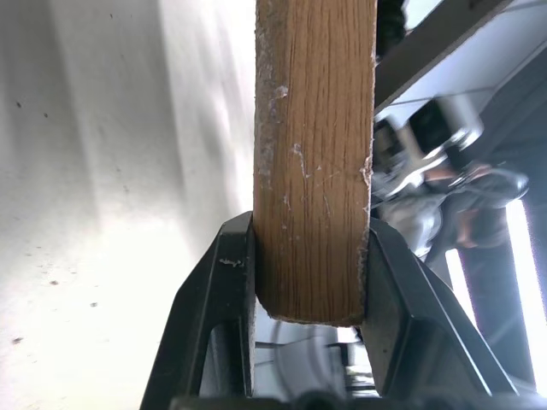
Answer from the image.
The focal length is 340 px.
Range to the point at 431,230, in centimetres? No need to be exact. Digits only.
36
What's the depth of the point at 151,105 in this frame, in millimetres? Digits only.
192
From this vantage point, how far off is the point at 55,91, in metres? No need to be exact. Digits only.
0.12
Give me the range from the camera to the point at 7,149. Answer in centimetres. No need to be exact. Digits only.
10
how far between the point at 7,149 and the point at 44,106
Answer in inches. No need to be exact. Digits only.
1
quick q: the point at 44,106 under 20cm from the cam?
Yes
